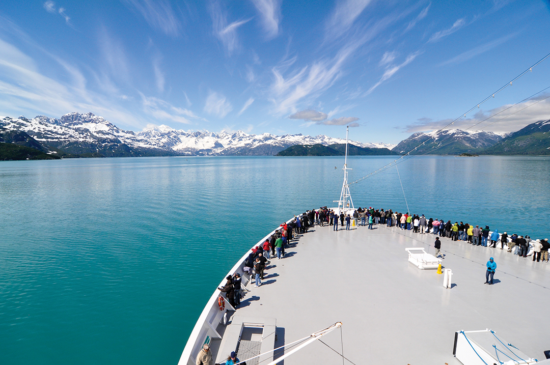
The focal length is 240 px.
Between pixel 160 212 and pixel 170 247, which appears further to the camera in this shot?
pixel 160 212

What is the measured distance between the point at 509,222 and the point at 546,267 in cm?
2626

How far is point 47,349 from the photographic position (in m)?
12.5

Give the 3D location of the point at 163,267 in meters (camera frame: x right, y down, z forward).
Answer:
(-9.84, 7.47, 21.23)

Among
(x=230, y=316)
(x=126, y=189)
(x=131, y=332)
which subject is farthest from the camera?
(x=126, y=189)

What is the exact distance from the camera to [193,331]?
29.7 ft

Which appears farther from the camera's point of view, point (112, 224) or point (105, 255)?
point (112, 224)

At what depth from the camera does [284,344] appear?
905 centimetres

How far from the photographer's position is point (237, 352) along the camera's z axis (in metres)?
8.34

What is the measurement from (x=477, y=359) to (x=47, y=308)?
23.1 m

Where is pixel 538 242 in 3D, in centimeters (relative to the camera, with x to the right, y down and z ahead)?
(1783, 403, 1625)

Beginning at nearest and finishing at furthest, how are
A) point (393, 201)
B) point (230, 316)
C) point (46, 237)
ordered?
point (230, 316) → point (46, 237) → point (393, 201)

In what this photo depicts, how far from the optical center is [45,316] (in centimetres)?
1505

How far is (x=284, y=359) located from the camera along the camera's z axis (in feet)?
28.1

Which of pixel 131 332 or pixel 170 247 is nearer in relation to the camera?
pixel 131 332

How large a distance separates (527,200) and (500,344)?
195 feet

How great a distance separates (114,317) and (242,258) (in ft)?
27.8

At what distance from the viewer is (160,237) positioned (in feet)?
94.6

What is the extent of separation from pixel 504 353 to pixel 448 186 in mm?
74131

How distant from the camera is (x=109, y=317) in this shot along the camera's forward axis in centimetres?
1475

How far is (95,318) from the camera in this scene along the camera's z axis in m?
14.7

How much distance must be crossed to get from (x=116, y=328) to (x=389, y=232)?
22456 mm

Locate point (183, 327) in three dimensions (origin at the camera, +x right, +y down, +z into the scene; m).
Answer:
(-5.32, 8.40, 13.90)
